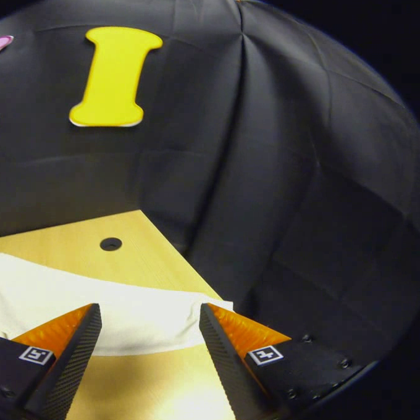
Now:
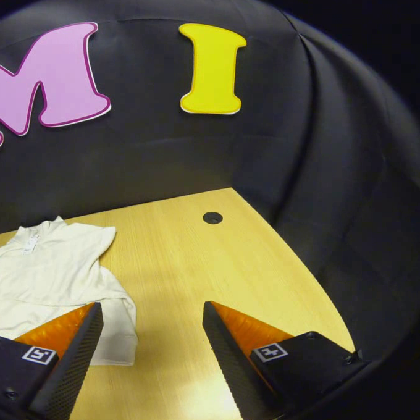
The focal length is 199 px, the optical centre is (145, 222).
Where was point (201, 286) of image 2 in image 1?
hidden
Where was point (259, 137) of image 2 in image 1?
[167, 151]
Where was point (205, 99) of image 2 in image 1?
[99, 109]
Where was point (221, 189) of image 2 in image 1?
[127, 212]
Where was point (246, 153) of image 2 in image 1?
[151, 170]
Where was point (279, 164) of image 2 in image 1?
[194, 181]
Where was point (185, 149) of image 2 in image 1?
[77, 167]
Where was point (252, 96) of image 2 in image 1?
[161, 105]
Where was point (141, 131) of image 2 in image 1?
[28, 148]
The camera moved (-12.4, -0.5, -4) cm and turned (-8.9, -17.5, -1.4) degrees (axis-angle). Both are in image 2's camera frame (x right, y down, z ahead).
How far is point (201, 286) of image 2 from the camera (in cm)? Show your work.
Same point in image 1: hidden, so can't triangulate
Depth ~ 34.7 cm
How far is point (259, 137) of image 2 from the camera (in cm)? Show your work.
Same point in image 1: (167, 151)
Lens distortion: too large to triangulate
Depth ~ 46.9 cm
